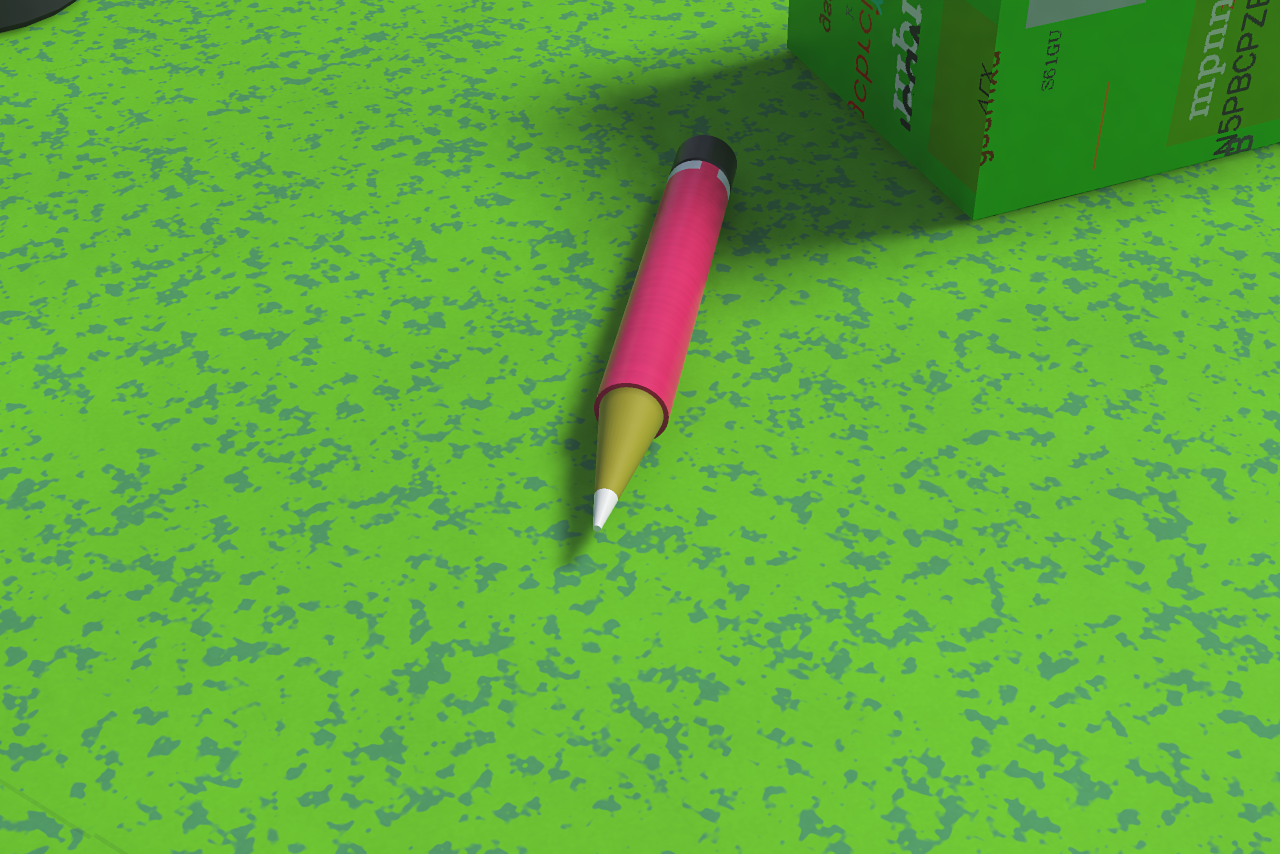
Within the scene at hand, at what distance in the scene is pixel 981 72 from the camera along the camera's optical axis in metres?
0.288

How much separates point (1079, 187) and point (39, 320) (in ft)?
0.602

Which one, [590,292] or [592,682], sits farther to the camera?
[590,292]

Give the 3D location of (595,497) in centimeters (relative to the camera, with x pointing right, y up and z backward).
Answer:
(-0.6, -1.0, -23.9)

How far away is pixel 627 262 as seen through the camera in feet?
0.972

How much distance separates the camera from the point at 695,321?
10.79 inches

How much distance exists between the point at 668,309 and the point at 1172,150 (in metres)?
0.109

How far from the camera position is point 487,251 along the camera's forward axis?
299 mm

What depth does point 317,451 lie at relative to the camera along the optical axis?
0.846ft

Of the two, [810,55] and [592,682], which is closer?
[592,682]

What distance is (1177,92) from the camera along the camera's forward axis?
0.305 meters

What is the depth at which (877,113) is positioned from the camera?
327mm

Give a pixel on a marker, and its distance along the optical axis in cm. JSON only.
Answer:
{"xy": [660, 316], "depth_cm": 26.4}

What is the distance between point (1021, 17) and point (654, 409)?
0.307 ft

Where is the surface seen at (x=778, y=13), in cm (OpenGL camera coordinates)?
(3.0, 9.0, -37.0)

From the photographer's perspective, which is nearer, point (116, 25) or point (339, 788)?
point (339, 788)

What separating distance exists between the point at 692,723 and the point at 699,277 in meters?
0.088

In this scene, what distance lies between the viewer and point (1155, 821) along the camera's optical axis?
203 millimetres
